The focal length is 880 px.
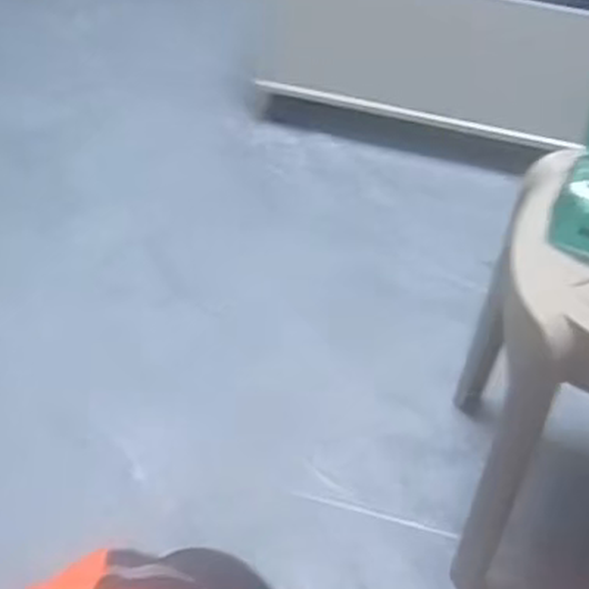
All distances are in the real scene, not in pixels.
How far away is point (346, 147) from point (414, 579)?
81.5 centimetres

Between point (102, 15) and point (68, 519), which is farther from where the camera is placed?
point (102, 15)

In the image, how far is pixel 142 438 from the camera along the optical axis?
120.9 cm

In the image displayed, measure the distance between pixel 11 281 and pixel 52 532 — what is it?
1.466ft

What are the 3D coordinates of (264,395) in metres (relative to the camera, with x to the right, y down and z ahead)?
(-0.040, 0.142, 1.239)

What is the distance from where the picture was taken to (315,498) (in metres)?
1.122

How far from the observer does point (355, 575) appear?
1050 millimetres

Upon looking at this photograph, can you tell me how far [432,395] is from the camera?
1203 mm

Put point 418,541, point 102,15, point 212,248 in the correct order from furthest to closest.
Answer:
point 102,15
point 212,248
point 418,541

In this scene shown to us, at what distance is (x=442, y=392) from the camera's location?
3.949 feet

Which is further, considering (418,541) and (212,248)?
(212,248)

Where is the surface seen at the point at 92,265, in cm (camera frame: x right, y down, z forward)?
(-31.8, -4.4, 143.9)

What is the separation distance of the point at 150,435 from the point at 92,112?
753 millimetres

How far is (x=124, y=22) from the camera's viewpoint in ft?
6.241

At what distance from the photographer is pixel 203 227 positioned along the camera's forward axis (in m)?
1.488

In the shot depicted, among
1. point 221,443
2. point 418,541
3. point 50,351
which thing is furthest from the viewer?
point 50,351

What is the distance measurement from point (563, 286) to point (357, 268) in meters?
0.622

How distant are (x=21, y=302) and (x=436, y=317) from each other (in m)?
0.628

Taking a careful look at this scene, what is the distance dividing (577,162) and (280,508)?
1.863 ft

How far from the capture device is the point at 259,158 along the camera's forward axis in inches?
62.81

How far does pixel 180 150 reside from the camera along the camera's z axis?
5.342 ft

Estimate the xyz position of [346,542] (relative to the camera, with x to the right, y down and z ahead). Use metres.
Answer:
(0.065, 0.306, 1.079)

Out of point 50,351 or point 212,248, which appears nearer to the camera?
point 50,351
